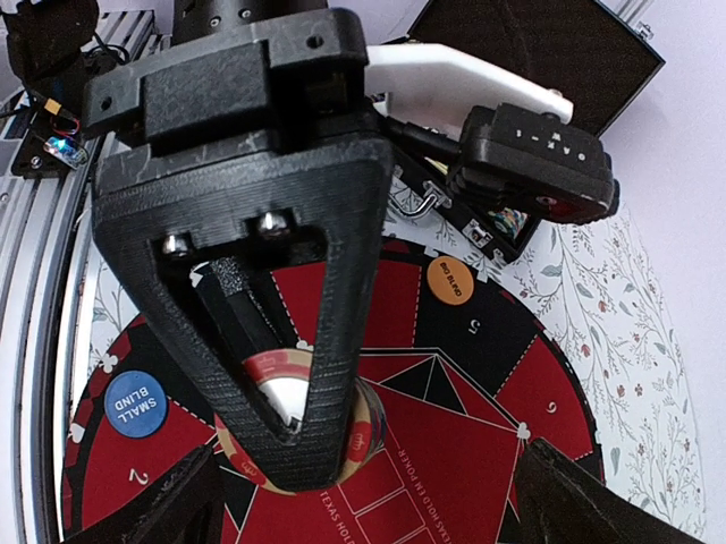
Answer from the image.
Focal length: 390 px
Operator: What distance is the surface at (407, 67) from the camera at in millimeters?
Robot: around 93 millimetres
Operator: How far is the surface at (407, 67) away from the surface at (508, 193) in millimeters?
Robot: around 49 millimetres
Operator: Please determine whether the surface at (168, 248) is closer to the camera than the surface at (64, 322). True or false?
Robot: true
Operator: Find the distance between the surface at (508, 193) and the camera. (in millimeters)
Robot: around 112 millimetres
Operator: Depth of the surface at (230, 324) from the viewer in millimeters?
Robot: around 275 millimetres
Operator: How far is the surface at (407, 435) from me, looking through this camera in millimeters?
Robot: around 280 millimetres
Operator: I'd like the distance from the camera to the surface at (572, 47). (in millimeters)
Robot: around 381 millimetres
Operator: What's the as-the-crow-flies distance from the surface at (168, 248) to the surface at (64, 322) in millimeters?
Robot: around 280 millimetres
